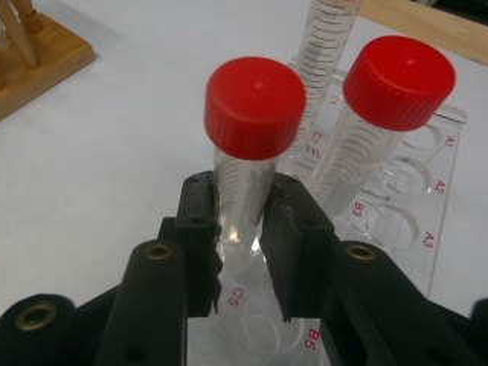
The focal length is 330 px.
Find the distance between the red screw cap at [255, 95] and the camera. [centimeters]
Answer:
about 5.2 cm
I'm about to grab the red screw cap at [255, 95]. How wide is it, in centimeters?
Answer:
about 1.6 cm
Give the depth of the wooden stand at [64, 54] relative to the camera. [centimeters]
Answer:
about 24.8 cm
